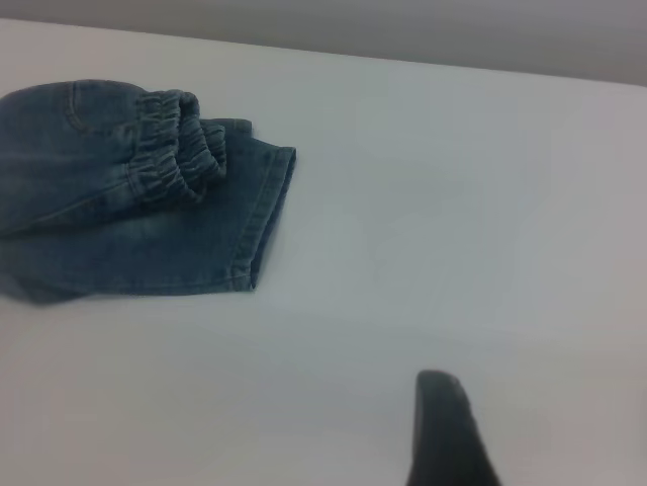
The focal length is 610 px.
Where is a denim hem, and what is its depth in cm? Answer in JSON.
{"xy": [246, 265], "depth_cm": 53.6}
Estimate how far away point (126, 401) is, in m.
0.463
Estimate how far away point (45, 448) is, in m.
0.441
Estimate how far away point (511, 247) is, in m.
0.560
